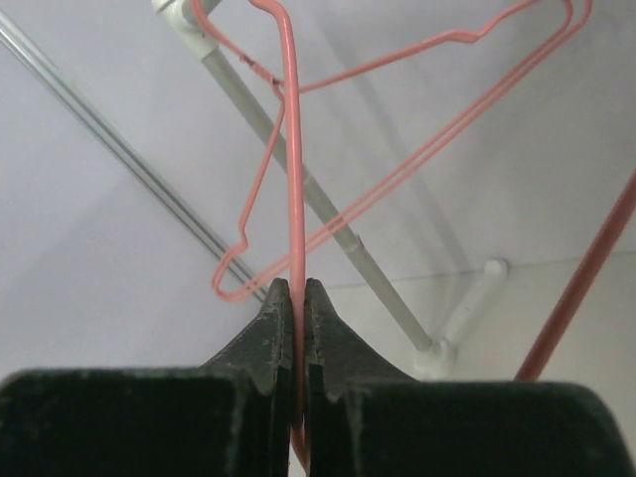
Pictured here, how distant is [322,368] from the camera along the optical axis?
0.076m

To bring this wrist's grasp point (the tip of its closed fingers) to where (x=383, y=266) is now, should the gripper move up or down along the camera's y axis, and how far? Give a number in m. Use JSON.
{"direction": "down", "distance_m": 0.036}

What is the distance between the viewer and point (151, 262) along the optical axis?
2.911ft

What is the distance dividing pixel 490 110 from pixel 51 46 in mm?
745

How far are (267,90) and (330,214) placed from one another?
249 mm

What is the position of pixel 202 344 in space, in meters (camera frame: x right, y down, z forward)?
(-0.258, 0.235, 0.942)

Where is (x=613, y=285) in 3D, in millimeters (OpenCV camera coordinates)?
(375, 60, 551)

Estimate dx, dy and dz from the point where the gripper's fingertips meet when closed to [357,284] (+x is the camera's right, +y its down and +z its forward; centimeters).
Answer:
(8.6, 7.8, 73.9)

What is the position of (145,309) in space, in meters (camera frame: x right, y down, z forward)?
(-0.354, 0.146, 0.864)

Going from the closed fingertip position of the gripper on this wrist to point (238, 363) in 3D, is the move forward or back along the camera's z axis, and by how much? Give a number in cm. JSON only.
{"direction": "back", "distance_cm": 7.1}

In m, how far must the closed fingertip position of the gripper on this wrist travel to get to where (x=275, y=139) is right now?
0.307

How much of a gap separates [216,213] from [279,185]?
21.5cm

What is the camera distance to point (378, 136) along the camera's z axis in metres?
0.604

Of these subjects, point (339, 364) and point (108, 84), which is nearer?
point (339, 364)

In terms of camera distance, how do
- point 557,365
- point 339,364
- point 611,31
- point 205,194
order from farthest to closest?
point 205,194
point 557,365
point 611,31
point 339,364

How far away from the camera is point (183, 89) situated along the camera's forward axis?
0.691m

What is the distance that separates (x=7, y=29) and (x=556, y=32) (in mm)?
860

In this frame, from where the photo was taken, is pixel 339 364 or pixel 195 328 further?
pixel 195 328

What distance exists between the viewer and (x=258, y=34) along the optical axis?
55.9 centimetres

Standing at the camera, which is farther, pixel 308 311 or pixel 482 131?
pixel 482 131

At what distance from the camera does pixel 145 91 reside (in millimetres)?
730

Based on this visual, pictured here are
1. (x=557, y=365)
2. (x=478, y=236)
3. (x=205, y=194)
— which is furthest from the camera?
(x=205, y=194)

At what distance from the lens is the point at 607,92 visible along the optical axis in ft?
1.467

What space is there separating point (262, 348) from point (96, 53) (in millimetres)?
796

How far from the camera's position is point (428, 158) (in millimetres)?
592

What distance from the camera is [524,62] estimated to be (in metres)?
0.458

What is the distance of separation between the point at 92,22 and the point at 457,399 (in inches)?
32.02
